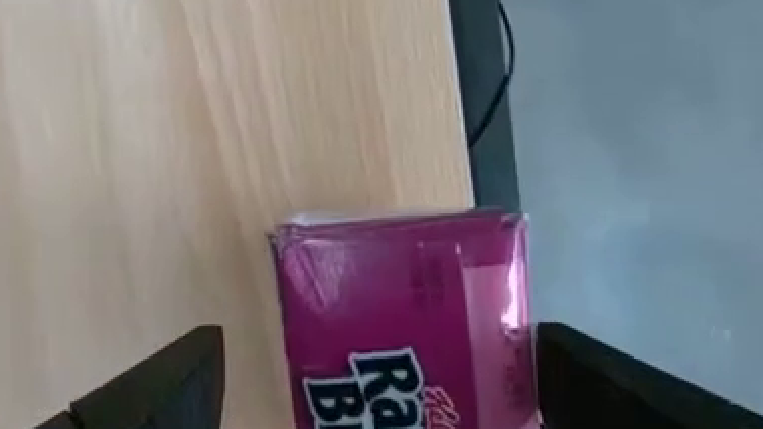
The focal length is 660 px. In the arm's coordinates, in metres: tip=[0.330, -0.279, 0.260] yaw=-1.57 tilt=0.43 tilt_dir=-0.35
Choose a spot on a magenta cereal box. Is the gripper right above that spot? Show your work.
Magenta cereal box: pixel (413, 401)
Spot straight below the gripper: (388, 349)
Gap right in the image ~ 0.002 m
Gap up in the image ~ -0.007 m
Image right, in the arm's axes = (cos(yaw), sin(yaw)) = (cos(-1.57), sin(-1.57)) = (0.001, -1.000)
Image up, in the arm's axes = (-sin(yaw), cos(yaw)) = (1.000, 0.001)
Move = gap right * image right + gap up * image up = 0.002 * (0.001, -1.000) + (-0.007) * (1.000, 0.001) = (-0.007, -0.002) m
Goal = tip + move = (0.330, -0.279) + (-0.007, -0.002) = (0.323, -0.281) m
Distance to move = sqrt((-0.007)**2 + (-0.002)**2) = 0.007 m
Lined up (within 0.02 m)? 0.007 < 0.02, so yes
